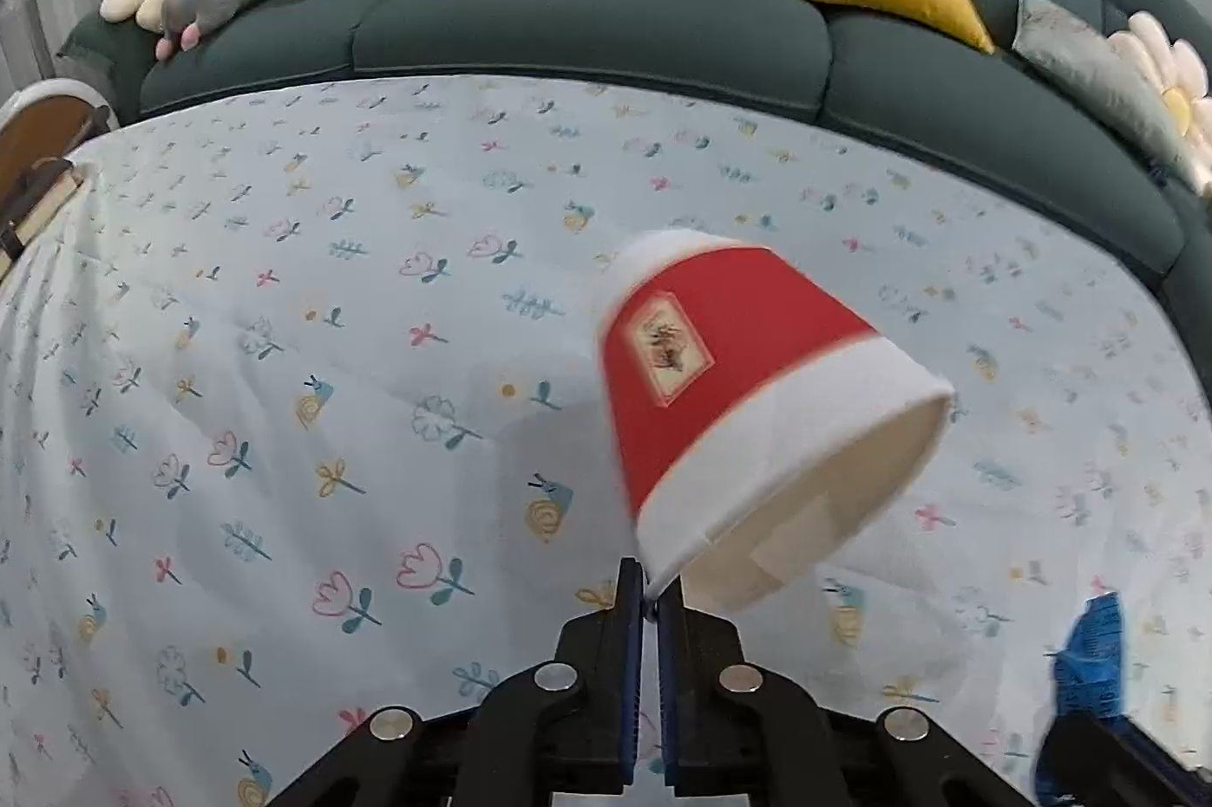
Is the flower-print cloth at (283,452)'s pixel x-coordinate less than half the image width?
yes
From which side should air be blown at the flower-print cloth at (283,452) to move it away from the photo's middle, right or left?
right
